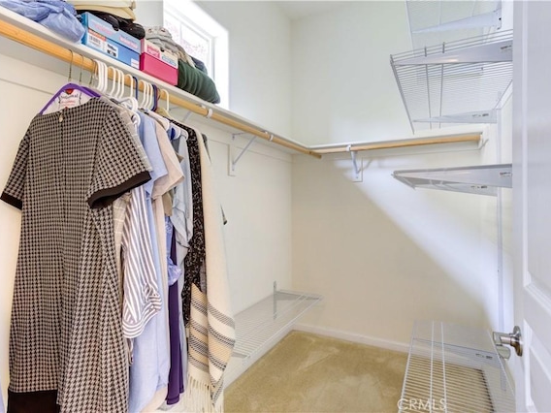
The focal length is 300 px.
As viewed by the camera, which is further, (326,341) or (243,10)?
(326,341)

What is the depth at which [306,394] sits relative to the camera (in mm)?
1680

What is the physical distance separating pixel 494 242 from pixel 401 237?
582 millimetres

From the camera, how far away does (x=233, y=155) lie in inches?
70.5

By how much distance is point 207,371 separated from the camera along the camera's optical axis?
933 mm

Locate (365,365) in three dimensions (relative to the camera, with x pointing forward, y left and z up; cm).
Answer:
(196, -59, -106)

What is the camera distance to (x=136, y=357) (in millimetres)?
723

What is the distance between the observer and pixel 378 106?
7.35 feet

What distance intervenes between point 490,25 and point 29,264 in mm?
1775

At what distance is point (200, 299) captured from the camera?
3.03 feet

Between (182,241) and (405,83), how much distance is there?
1.03 m

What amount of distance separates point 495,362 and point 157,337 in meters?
1.52

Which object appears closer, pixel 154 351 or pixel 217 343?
pixel 154 351

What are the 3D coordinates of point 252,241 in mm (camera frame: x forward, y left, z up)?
(2016, 156, -242)

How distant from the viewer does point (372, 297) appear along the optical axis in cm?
227

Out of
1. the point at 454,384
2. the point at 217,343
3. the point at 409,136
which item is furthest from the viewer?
the point at 409,136

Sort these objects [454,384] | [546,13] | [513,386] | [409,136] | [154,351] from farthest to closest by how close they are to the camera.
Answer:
[409,136] → [454,384] → [513,386] → [154,351] → [546,13]

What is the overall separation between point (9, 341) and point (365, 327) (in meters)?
2.12

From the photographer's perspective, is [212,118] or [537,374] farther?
[212,118]

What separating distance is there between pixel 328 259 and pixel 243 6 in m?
1.93

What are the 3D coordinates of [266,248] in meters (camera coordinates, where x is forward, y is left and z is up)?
(2.17, 0.07, -0.31)

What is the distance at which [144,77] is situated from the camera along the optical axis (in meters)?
0.94

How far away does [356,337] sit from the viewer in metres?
2.30
